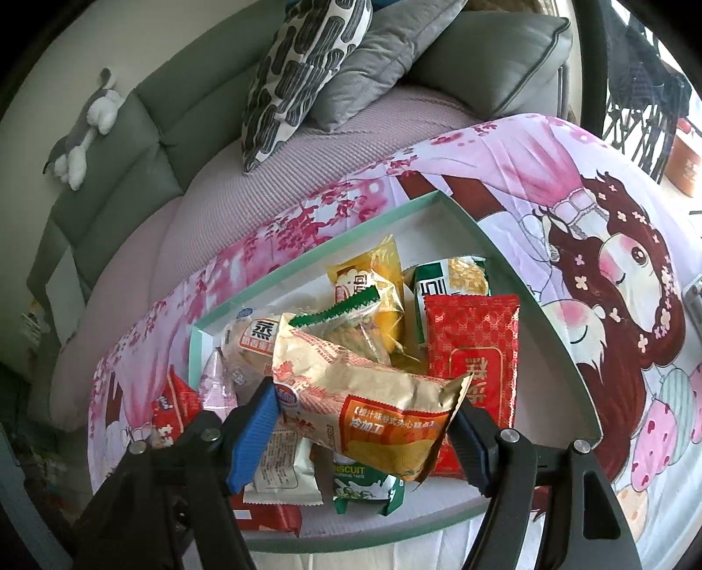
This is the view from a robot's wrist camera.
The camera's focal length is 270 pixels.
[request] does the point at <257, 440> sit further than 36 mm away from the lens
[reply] yes
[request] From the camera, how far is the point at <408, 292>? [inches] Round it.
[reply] 8 in
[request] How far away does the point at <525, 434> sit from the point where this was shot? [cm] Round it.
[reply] 13 cm
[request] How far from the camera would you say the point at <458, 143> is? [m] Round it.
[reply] 0.28 m
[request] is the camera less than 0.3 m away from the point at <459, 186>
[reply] yes
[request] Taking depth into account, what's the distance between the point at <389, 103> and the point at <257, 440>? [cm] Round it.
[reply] 51 cm
